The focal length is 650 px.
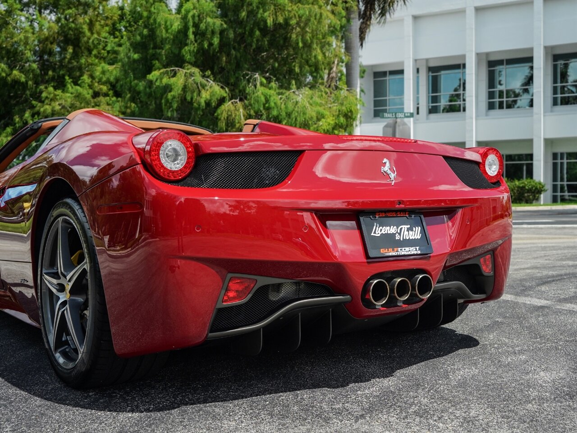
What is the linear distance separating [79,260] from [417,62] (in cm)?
3481

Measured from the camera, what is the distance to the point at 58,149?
3154mm

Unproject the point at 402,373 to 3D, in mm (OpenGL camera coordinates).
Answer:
(537, -736, -3061)

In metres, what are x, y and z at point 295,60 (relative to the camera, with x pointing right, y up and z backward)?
(0.17, 3.79, -15.80)

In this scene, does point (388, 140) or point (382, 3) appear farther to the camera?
point (382, 3)

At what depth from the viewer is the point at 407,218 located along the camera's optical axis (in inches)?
115

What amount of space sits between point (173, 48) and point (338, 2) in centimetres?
468

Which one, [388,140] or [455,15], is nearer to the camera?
[388,140]

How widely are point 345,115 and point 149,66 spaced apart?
16.6ft

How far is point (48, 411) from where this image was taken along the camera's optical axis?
262 cm

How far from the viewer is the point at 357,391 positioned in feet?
9.18

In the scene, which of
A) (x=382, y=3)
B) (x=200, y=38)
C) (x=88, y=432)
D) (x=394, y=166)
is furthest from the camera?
(x=382, y=3)

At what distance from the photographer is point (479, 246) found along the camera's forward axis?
3188 millimetres

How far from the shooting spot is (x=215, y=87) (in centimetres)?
1448

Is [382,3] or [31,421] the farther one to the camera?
[382,3]

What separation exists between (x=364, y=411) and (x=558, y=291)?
3195 millimetres

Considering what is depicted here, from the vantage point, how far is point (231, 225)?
253cm

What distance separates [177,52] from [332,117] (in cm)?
414

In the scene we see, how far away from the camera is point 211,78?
1499cm

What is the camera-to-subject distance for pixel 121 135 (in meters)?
2.79

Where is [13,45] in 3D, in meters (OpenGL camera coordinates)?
(-8.34, 5.18, -19.77)

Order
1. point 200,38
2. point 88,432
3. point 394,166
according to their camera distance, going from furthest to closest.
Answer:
point 200,38 > point 394,166 > point 88,432

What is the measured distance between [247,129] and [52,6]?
66.3ft
